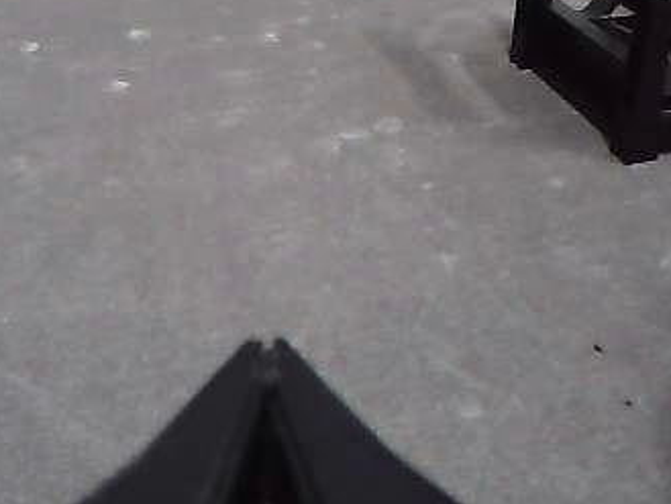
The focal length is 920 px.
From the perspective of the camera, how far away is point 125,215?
0.386m

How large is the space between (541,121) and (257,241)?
0.163 m

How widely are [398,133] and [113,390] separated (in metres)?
0.201

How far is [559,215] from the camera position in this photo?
386 millimetres

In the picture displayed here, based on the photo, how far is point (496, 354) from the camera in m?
0.319

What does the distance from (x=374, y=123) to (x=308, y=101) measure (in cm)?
4.1

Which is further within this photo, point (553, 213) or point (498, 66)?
point (498, 66)

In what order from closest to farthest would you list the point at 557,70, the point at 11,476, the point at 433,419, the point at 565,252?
the point at 11,476 < the point at 433,419 < the point at 565,252 < the point at 557,70

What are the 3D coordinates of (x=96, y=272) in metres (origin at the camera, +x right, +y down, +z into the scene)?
(-0.092, 0.008, 0.354)

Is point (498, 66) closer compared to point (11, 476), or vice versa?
point (11, 476)

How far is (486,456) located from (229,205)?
162 mm

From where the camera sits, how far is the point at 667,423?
0.295m

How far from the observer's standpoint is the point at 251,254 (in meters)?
0.363

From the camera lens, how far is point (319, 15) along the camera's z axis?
1.860 ft

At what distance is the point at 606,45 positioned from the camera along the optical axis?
427 millimetres

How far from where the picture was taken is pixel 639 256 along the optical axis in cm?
36.4

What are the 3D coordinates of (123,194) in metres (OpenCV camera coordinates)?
(-0.093, -0.025, 0.398)

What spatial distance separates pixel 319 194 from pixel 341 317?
81mm

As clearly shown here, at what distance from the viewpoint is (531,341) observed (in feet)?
1.065

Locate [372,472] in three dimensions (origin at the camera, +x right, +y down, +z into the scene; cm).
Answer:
(0.3, 2.2, 9.3)

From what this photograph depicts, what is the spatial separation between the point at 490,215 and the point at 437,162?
0.151 ft

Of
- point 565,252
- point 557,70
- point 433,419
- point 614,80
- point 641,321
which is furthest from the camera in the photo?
point 557,70

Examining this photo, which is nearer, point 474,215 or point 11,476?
point 11,476
